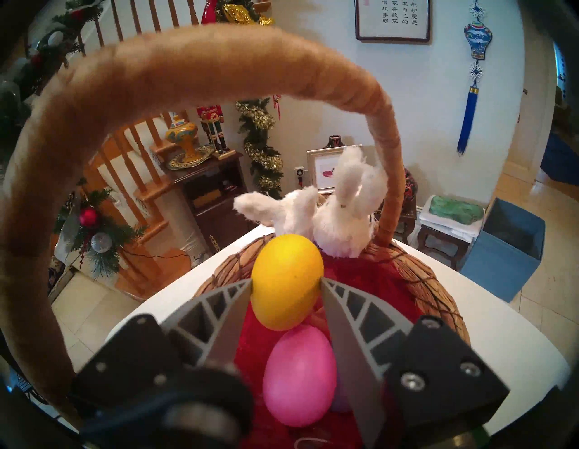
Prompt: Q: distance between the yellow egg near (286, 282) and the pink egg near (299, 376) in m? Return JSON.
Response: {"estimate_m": 0.048}

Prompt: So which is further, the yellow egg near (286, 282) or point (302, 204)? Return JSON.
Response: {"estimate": "point (302, 204)"}

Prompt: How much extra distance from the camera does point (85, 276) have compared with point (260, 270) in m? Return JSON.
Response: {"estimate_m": 1.360}

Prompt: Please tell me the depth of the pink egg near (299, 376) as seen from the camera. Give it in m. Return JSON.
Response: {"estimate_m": 0.106}

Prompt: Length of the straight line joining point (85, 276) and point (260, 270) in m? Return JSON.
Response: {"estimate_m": 2.102}

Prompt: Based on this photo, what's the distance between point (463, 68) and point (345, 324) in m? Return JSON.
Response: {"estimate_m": 1.314}

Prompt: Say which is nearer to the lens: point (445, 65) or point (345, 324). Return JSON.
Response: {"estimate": "point (345, 324)"}

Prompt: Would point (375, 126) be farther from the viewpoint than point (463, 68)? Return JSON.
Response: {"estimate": false}

